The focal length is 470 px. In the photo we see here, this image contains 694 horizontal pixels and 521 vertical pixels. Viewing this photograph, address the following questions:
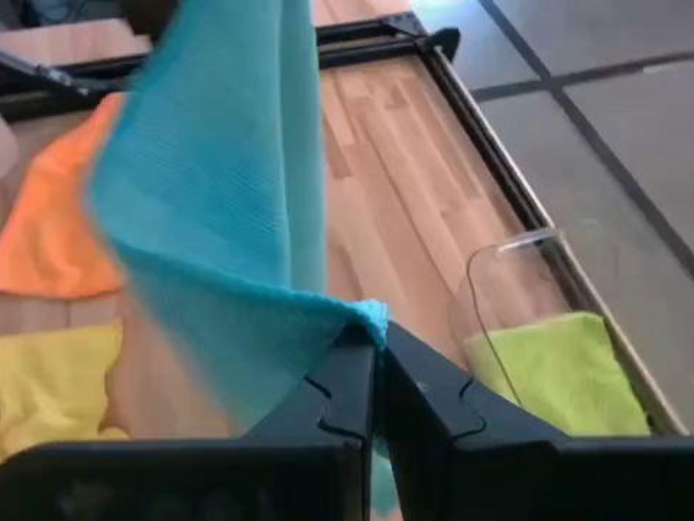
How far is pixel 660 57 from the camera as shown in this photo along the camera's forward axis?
2226 mm

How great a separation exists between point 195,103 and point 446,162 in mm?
537

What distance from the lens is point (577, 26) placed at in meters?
2.306

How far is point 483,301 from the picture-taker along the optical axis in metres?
0.542

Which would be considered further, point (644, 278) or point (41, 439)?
point (644, 278)

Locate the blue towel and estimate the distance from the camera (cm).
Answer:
(365, 314), 10.2 cm

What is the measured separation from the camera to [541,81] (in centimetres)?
206.6

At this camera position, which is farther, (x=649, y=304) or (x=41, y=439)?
(x=649, y=304)

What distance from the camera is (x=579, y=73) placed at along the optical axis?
6.962ft

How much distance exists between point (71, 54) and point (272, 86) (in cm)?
69.8

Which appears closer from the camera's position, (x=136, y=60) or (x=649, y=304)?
(x=136, y=60)

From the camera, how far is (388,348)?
0.091m

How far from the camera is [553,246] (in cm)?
57.8

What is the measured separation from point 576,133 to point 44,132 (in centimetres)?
190.1

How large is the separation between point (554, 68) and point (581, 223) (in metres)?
0.866

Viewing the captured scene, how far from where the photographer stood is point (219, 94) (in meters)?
0.140

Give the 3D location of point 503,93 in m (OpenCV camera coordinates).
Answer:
(0.670, -0.713, 2.005)

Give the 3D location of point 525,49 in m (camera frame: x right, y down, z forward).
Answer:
(0.830, -0.977, 2.177)
